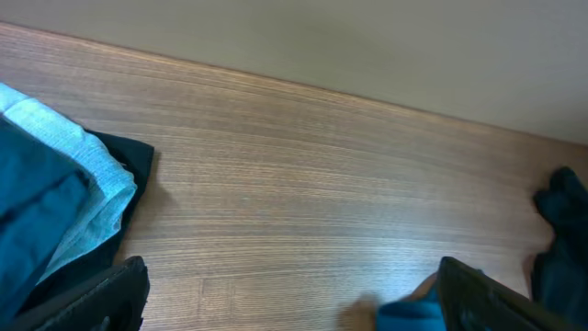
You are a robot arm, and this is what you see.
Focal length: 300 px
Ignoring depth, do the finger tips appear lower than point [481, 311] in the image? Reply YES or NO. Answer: NO
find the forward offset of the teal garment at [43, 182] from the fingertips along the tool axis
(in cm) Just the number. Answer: 11.9
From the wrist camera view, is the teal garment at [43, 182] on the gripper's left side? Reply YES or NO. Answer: YES
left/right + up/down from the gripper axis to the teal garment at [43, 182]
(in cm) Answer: 18.5 to the left, 3.5 down
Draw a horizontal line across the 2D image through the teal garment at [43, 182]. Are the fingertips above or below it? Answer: below
